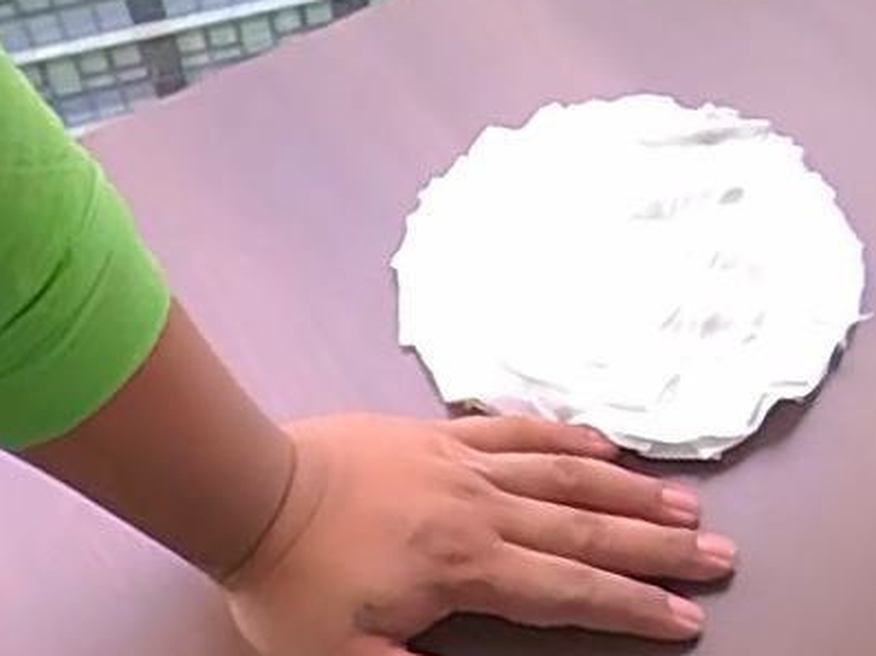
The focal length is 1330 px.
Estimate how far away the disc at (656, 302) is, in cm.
54.4
